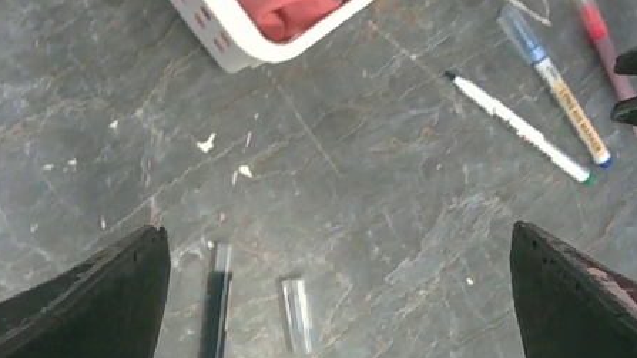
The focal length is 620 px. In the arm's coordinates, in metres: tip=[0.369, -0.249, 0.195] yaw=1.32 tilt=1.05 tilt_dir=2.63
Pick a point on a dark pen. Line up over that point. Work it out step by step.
Dark pen: pixel (221, 278)
Spot straight below the gripper: (192, 235)
Error right in the picture ≈ 0.015 m
Error up in the picture ≈ -0.022 m
Picture right, in the arm's axes = (cos(yaw), sin(yaw)) = (cos(1.32), sin(1.32)) = (0.248, 0.969)
Picture up, in the arm's axes = (-sin(yaw), cos(yaw)) = (-0.969, 0.248)
Move = error right · picture right + error up · picture up = 0.015 · (0.248, 0.969) + (-0.022) · (-0.969, 0.248) = (0.025, 0.009) m
Goal = tip + move = (0.369, -0.249) + (0.025, 0.009) = (0.394, -0.240) m
Length of the move = √(0.025² + 0.009²) = 0.027 m
Lined up already (within 0.02 m)? 0.027 ≥ 0.02, so no
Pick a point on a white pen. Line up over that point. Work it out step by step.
White pen: pixel (468, 87)
Spot straight below the gripper: (192, 235)
Error right in the picture ≈ 0.167 m
Error up in the picture ≈ 0.090 m
Picture right, in the arm's axes = (cos(yaw), sin(yaw)) = (cos(1.32), sin(1.32)) = (0.248, 0.969)
Picture up, in the arm's axes = (-sin(yaw), cos(yaw)) = (-0.969, 0.248)
Move = error right · picture right + error up · picture up = 0.167 · (0.248, 0.969) + 0.090 · (-0.969, 0.248) = (-0.046, 0.184) m
Goal = tip + move = (0.369, -0.249) + (-0.046, 0.184) = (0.323, -0.065) m
Length of the move = √((-0.046)² + 0.184²) = 0.190 m
Lined up already (within 0.02 m)? 0.190 ≥ 0.02, so no
